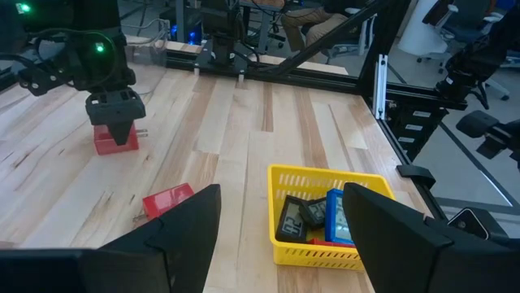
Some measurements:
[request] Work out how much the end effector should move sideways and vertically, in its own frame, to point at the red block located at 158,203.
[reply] left: 12.9 centimeters, down: 10.4 centimeters
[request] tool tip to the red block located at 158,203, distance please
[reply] around 23.2 centimeters
